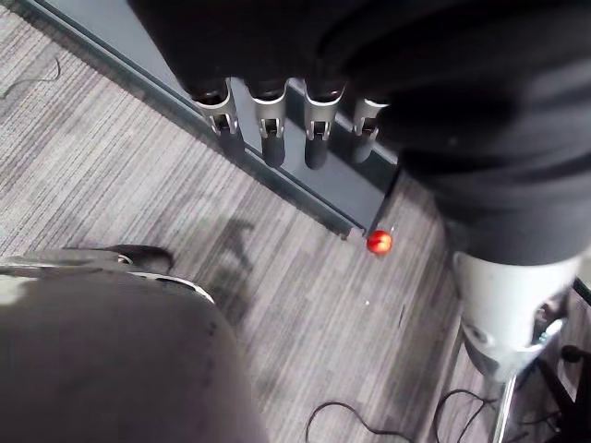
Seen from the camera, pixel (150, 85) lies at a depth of 454 mm.
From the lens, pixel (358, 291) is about 697 mm away.
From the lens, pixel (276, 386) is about 613 mm away.
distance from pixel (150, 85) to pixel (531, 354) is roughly 556 mm
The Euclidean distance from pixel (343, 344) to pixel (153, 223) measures 498 mm.
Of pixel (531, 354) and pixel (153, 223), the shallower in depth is pixel (531, 354).
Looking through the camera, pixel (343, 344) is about 674 mm away.
